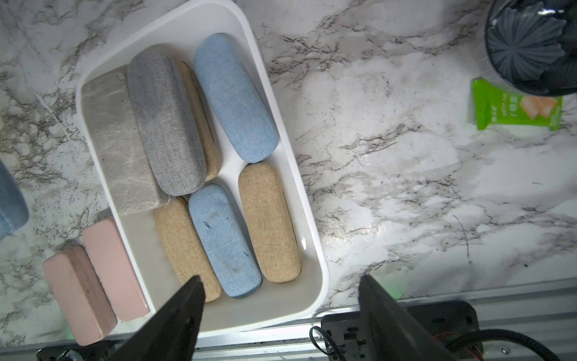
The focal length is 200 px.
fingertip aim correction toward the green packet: 0.24 m to the right, 0.05 m up
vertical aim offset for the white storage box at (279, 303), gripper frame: 0.17 m down
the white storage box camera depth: 0.26 m
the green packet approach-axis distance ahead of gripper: 0.18 m
